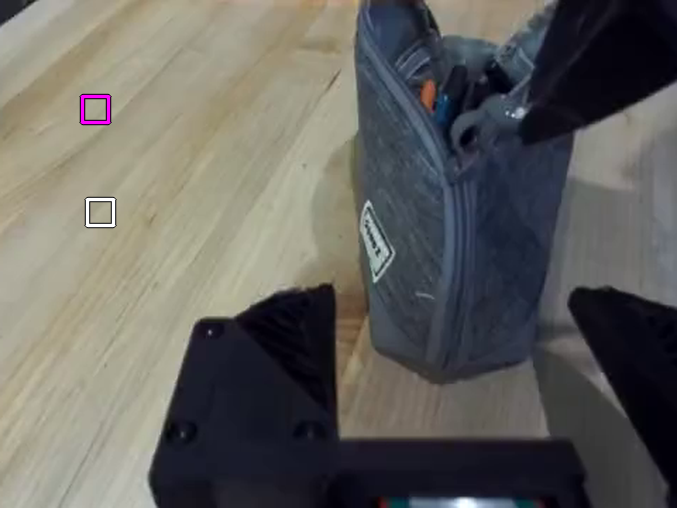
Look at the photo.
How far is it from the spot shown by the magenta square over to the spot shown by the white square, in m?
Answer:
0.110
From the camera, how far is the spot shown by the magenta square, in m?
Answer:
0.385
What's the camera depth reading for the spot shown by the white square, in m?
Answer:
0.321
